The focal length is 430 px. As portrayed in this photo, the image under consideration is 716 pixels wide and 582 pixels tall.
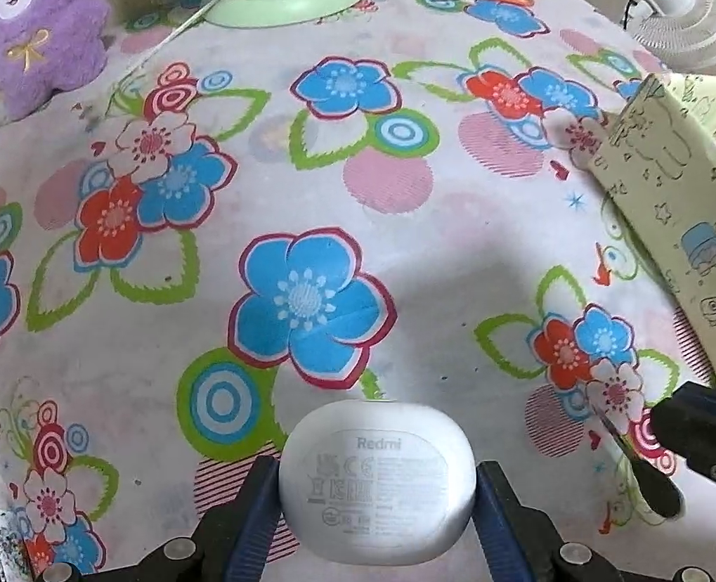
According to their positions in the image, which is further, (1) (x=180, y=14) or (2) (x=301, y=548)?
(1) (x=180, y=14)

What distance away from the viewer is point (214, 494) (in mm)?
183

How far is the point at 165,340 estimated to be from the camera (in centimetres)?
21.6

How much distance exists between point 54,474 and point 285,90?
0.301 m

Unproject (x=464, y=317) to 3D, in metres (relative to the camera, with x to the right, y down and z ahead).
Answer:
(0.056, 0.013, 0.223)

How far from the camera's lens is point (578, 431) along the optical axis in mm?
196

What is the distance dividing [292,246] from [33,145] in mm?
289

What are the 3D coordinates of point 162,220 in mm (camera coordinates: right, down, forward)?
(-122, -48, 251)

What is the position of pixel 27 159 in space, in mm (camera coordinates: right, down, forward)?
(-290, -129, 288)

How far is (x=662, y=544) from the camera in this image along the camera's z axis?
165mm

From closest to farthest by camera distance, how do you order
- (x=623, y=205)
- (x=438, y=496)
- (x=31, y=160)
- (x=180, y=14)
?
(x=438, y=496), (x=623, y=205), (x=31, y=160), (x=180, y=14)

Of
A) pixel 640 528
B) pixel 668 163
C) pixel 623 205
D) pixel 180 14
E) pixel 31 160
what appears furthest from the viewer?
pixel 180 14

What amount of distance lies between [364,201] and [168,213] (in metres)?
0.123

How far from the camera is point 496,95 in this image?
305 mm

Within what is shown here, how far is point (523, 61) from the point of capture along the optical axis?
0.330 meters

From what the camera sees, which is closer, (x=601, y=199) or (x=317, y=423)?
(x=317, y=423)

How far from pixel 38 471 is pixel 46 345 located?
0.077 m

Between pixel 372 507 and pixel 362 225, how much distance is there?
175 millimetres

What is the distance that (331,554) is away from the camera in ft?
0.315

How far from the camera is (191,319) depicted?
0.222 meters

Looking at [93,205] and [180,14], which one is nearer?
[93,205]

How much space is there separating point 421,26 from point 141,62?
263 millimetres

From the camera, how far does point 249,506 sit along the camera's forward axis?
3.47 inches
